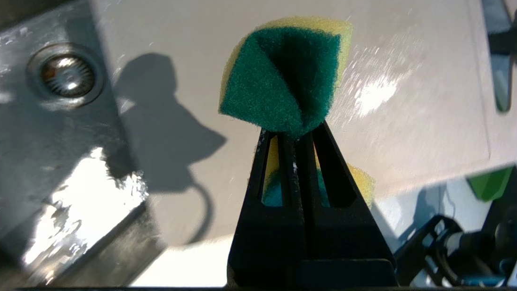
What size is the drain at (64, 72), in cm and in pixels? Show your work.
Actual span ≈ 11.9 cm
Opposite edges: (52, 45), (79, 105)
Span in pixels = √((79 − 52)² + (105 − 45)²) = 66 px
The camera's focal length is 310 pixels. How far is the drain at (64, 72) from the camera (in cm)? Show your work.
Depth = focal length × actual span / span in pixels = 310 × 11.9 / 66 = 55.9 cm
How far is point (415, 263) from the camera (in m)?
0.565
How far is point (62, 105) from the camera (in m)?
0.552
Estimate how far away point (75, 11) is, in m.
0.583
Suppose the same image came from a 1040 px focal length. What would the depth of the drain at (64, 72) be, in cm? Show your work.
Depth = focal length × actual span / span in pixels = 1040 × 11.9 / 66 = 187.5 cm
